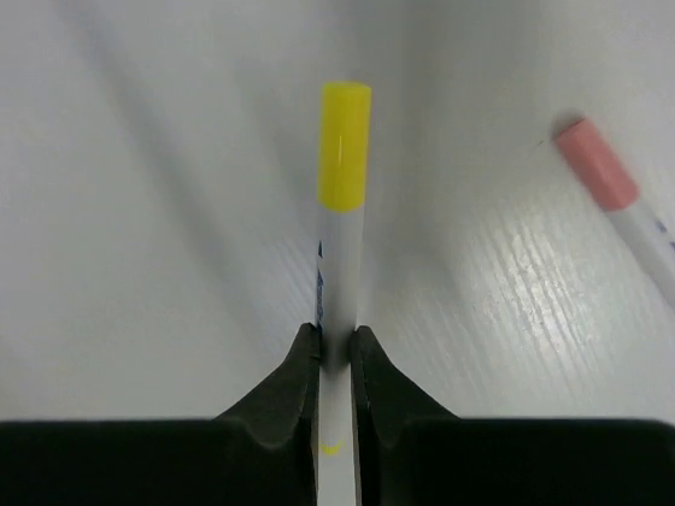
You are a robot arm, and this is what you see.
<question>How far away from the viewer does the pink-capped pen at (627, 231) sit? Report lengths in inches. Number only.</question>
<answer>6.4</answer>
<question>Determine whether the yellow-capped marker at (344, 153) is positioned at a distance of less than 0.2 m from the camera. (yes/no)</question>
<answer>yes</answer>
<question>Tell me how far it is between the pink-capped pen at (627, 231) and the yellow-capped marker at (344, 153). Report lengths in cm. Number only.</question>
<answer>10.9</answer>
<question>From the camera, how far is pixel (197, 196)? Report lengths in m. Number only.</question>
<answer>0.198</answer>
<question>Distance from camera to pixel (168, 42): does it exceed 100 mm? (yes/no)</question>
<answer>yes</answer>
